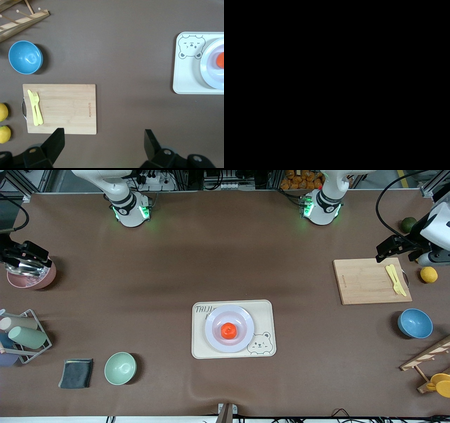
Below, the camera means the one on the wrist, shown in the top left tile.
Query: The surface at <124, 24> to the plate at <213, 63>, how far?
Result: 16.7in.
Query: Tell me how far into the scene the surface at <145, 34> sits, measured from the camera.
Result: 22.8in.
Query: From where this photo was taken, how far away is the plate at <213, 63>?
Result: 23.2in.
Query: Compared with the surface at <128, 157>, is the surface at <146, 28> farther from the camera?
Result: No.
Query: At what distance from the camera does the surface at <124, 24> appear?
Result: 22.6in.
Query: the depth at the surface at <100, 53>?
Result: 23.4in.
